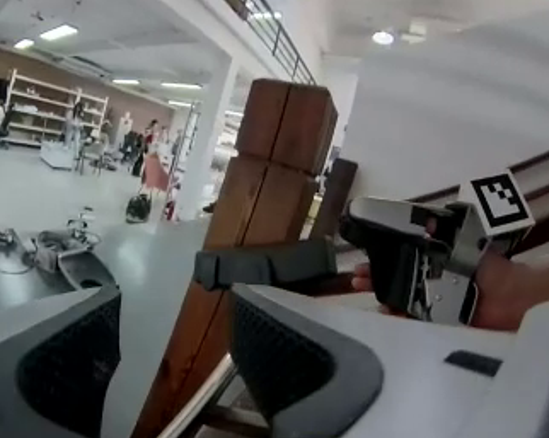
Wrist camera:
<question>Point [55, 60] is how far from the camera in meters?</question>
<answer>3.57 metres</answer>
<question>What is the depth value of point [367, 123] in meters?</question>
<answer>1.81 metres</answer>
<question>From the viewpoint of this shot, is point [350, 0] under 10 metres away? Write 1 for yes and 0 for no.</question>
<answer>1</answer>
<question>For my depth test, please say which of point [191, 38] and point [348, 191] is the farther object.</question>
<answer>point [191, 38]</answer>
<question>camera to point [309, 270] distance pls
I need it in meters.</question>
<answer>0.44 metres</answer>
